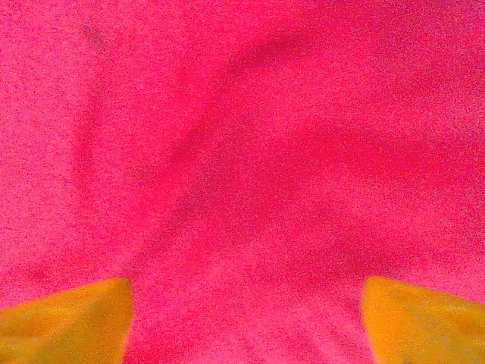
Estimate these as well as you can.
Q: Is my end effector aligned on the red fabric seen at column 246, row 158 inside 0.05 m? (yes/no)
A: Yes
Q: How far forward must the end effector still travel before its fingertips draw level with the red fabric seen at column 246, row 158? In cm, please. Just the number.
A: 4.6
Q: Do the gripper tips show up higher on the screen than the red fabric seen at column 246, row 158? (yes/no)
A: No
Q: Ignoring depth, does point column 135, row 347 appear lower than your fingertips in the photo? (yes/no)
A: Yes
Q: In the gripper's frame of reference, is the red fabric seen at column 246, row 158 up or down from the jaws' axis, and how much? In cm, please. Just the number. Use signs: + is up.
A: 2.6
